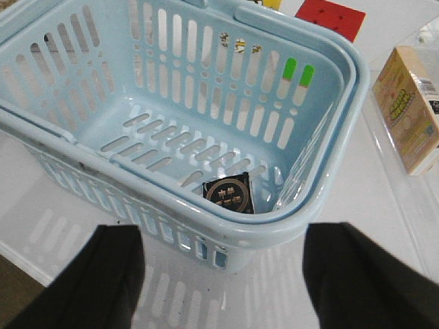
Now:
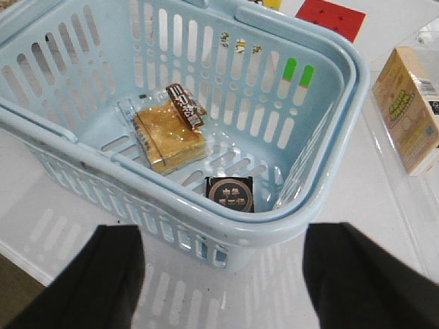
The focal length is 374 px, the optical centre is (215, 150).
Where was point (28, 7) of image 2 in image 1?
[27, 8]
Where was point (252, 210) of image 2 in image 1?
[251, 210]
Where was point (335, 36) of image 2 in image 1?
[334, 36]
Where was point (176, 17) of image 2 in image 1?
[176, 17]
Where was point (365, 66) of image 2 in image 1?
[365, 66]
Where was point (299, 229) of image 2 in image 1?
[299, 230]
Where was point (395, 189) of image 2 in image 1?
[395, 189]
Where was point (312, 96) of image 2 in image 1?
[312, 95]
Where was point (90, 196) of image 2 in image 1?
[89, 197]
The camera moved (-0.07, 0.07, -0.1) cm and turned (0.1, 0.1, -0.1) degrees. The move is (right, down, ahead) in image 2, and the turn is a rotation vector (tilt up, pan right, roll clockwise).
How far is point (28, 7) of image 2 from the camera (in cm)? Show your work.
Same point in image 1: (27, 8)
Lens distortion: small
Without the rotation = (27, 8) rotated by (-0.1, -0.1, 0.1) degrees = (27, 8)
Shift in x = 27 - 28 = -1 px, too small to triangulate
Estimated depth ≈ 34.2 cm
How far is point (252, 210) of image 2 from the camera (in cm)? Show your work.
Same point in image 1: (251, 210)
Lens distortion: small
Without the rotation = (251, 210) rotated by (-0.1, -0.1, 0.1) degrees = (250, 211)
Shift in x = 250 - 252 = -2 px, too small to triangulate
Estimated depth ≈ 40.6 cm
